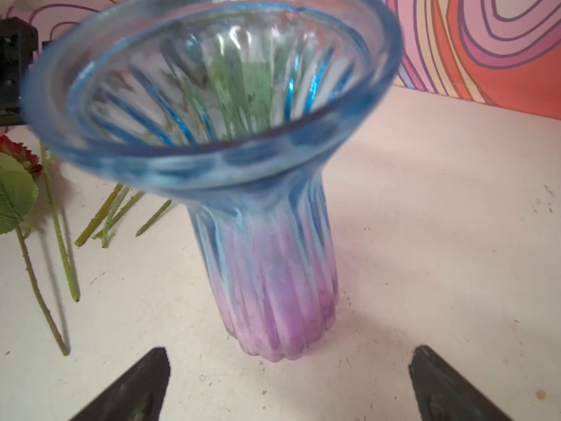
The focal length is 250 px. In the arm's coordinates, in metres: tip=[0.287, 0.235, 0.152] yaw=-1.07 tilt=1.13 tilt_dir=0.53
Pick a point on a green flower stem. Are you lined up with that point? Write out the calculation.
Green flower stem: pixel (24, 250)
Where the gripper would land if lowered straight down: (298, 395)
Offset right in the image ≈ -0.319 m
Offset up in the image ≈ 0.139 m
Image right, in the arm's axes = (cos(yaw), sin(yaw)) = (cos(-1.07), sin(-1.07)) = (0.480, -0.877)
Image up, in the arm's axes = (-sin(yaw), cos(yaw)) = (0.877, 0.480)
Move = offset right × image right + offset up × image up = -0.319 × (0.480, -0.877) + 0.139 × (0.877, 0.480) = (-0.031, 0.346) m
New position = tip + move = (0.287, 0.235) + (-0.031, 0.346) = (0.256, 0.581) m
Distance to move = √((-0.031)² + 0.346²) = 0.347 m
Lined up (within 0.02 m)? 0.347 ≥ 0.02, so no
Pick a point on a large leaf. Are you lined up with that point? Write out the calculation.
Large leaf: pixel (4, 197)
Where the gripper would land if lowered straight down: (298, 395)
Offset right in the image ≈ -0.346 m
Offset up in the image ≈ 0.189 m
Image right, in the arm's axes = (cos(yaw), sin(yaw)) = (cos(-1.07), sin(-1.07)) = (0.480, -0.877)
Image up, in the arm's axes = (-sin(yaw), cos(yaw)) = (0.877, 0.480)
Move = offset right × image right + offset up × image up = -0.346 × (0.480, -0.877) + 0.189 × (0.877, 0.480) = (0.000, 0.394) m
New position = tip + move = (0.287, 0.235) + (0.000, 0.394) = (0.287, 0.629) m
Distance to move = √(0.000² + 0.394²) = 0.394 m
Lined up (within 0.02 m)? 0.394 ≥ 0.02, so no
